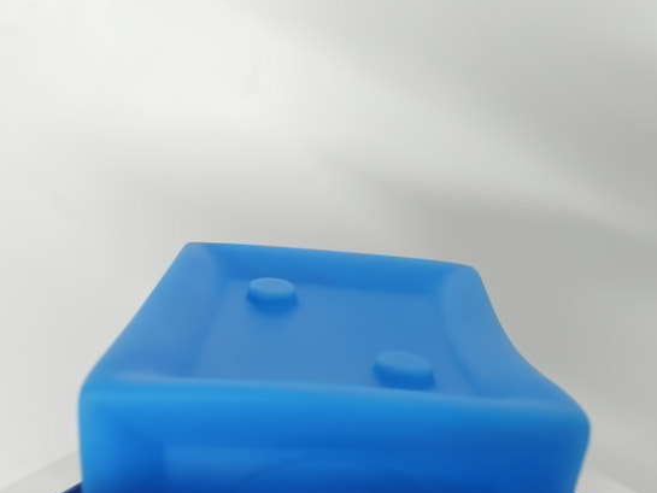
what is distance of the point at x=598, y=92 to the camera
19.7 cm
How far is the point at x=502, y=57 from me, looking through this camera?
19.5 cm
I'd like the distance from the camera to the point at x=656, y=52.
19.4 cm
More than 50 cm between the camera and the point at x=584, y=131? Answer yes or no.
no
